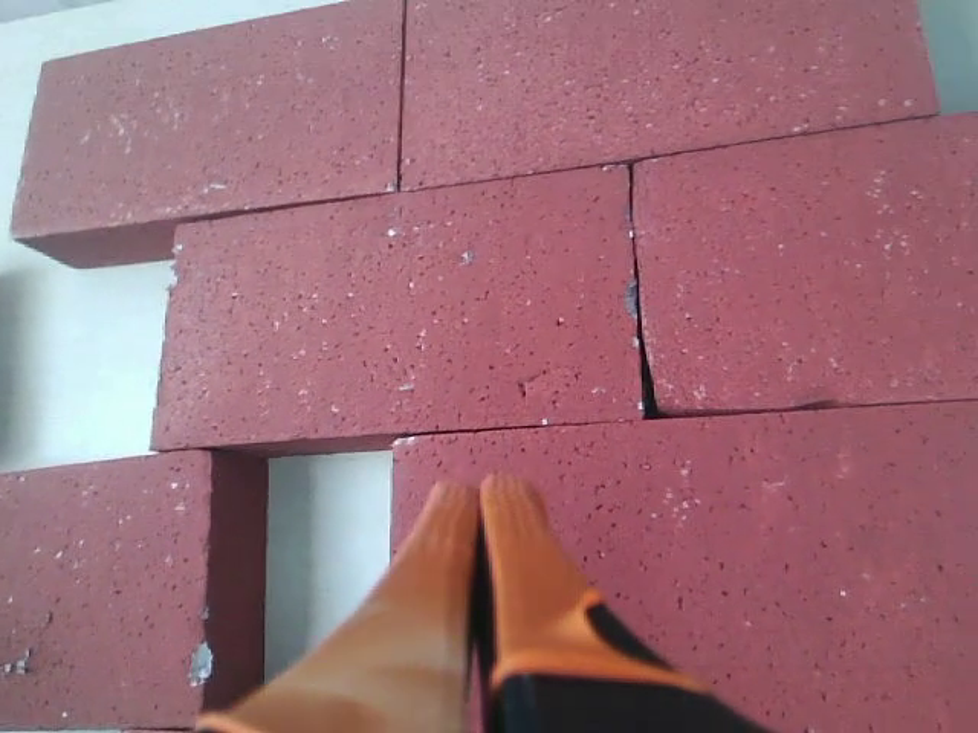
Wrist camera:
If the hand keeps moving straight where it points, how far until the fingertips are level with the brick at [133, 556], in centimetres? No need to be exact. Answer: Roughly 20 centimetres
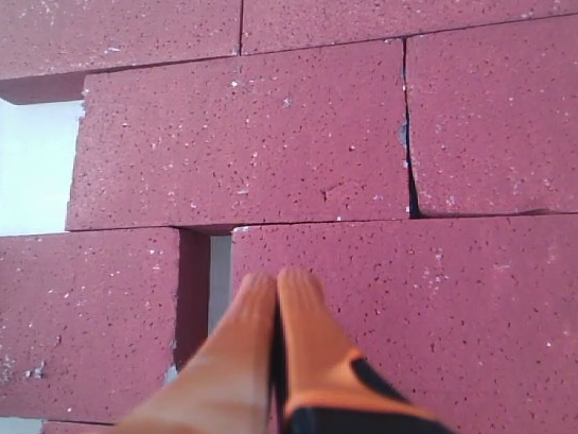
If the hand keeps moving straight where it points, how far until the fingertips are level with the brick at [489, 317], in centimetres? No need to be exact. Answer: Roughly 13 centimetres
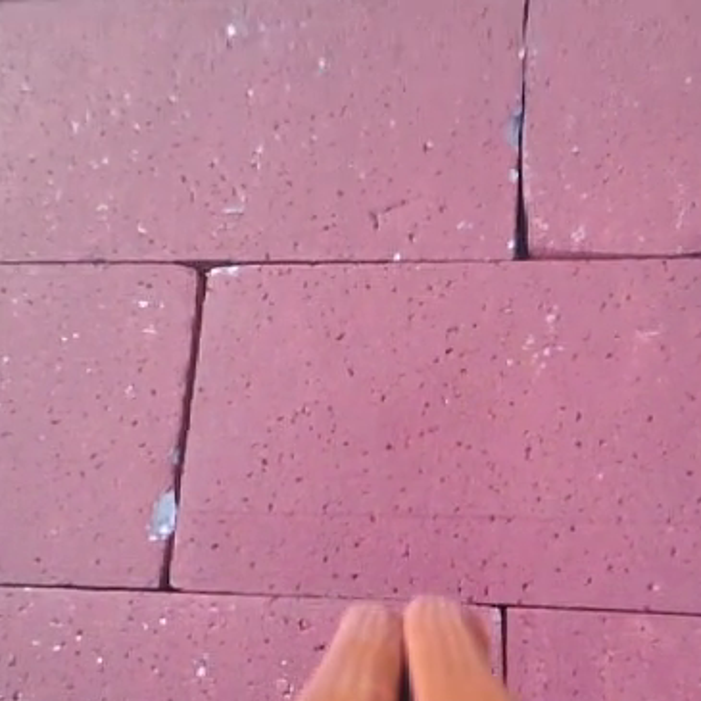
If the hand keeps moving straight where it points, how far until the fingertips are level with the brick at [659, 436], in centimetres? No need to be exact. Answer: Roughly 19 centimetres
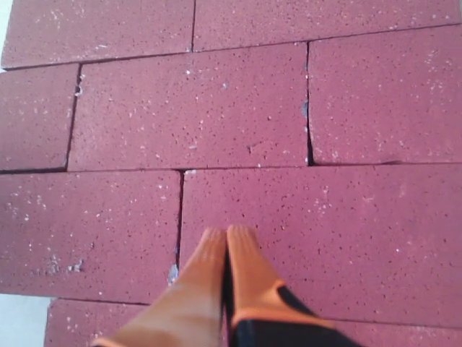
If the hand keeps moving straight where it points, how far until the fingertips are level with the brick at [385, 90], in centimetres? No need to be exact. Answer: Roughly 20 centimetres
